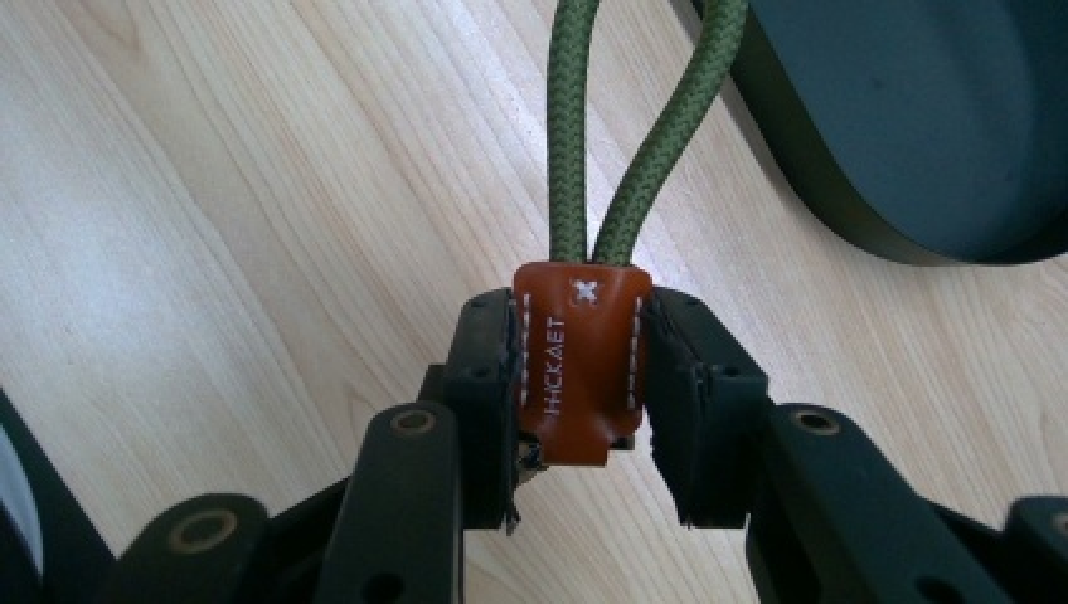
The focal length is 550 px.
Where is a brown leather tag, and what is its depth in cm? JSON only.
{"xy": [580, 300], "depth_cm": 8.5}
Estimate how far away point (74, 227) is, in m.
0.187
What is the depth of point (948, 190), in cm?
21.7
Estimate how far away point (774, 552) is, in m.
0.067
